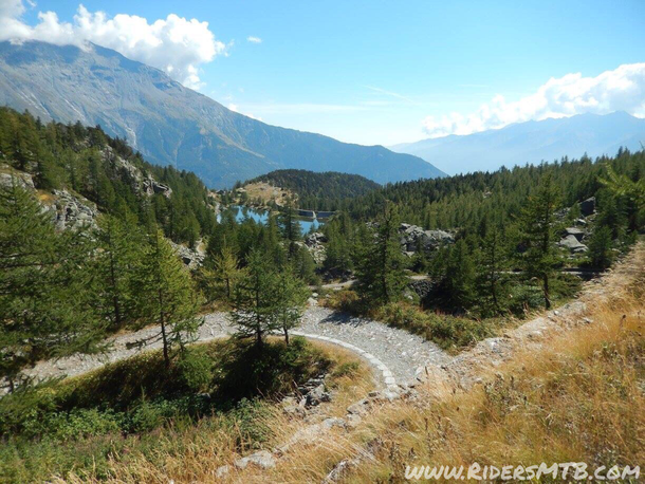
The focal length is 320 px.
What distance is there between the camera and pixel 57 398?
16875 millimetres

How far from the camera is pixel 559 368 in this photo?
4.46 meters

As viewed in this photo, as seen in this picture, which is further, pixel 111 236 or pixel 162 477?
pixel 111 236

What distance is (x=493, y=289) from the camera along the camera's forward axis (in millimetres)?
30078

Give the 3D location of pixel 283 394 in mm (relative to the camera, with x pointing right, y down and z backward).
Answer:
(-2228, 8821, -18297)

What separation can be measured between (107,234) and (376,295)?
906 inches

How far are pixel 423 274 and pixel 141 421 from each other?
217ft

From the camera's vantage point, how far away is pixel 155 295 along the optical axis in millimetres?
18125

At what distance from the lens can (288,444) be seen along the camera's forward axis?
5.28m

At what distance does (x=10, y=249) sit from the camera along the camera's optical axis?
40.0 ft

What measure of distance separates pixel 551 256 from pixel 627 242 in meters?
37.6

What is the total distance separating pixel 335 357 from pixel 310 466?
16.7 metres

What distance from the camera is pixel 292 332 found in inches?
1000

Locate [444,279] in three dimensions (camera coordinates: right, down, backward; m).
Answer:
(23.06, 7.09, -59.84)

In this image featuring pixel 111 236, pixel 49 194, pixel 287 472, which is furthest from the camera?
pixel 49 194

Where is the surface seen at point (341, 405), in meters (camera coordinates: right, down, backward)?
(0.48, 4.22, -8.18)

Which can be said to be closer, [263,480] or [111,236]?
[263,480]

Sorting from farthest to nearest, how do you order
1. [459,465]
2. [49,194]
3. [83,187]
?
[83,187], [49,194], [459,465]

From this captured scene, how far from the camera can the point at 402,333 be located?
22953 mm

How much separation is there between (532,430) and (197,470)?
4754 millimetres

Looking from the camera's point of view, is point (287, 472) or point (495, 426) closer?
point (495, 426)

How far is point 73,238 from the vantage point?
14.5 meters

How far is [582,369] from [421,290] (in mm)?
58658
